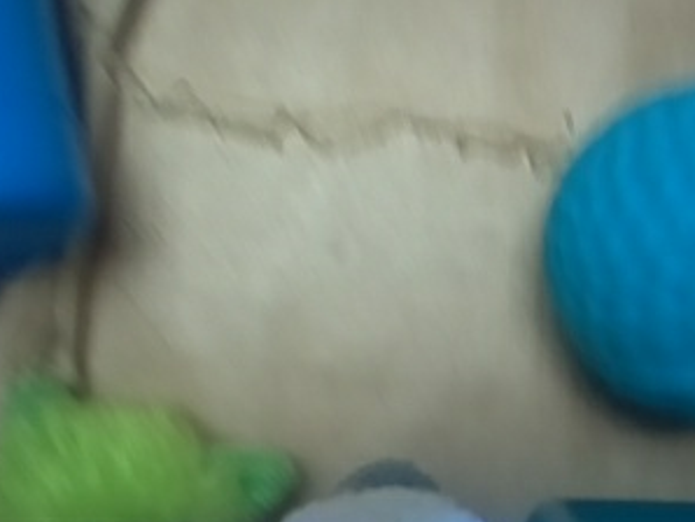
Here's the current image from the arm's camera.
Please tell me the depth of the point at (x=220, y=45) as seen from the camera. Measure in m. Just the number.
0.120
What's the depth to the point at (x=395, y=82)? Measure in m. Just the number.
0.119
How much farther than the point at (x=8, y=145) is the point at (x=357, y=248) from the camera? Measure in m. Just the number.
0.029
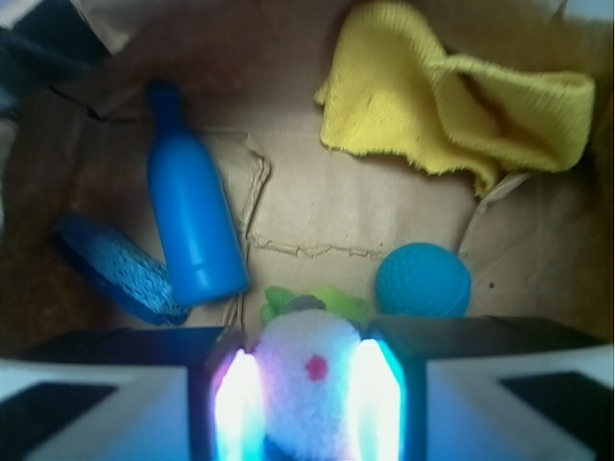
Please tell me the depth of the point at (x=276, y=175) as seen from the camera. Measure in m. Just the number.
0.169
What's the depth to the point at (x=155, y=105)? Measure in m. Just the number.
0.157
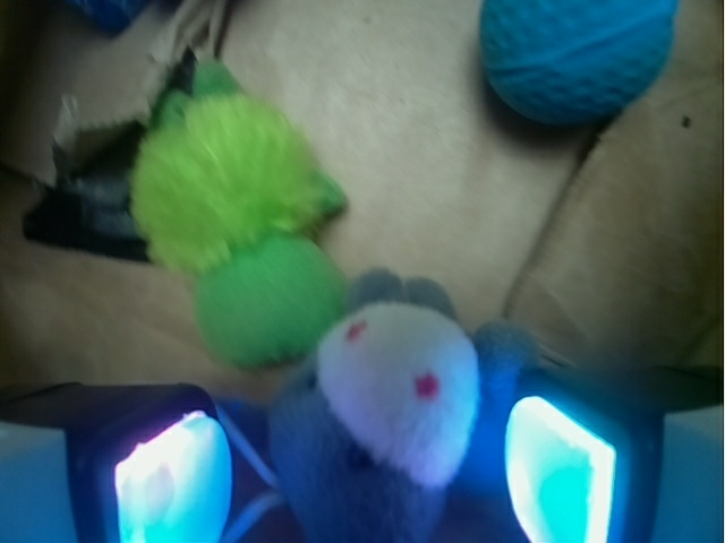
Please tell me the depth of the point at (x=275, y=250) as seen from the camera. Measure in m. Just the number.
0.084
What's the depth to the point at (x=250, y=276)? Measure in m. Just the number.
0.082
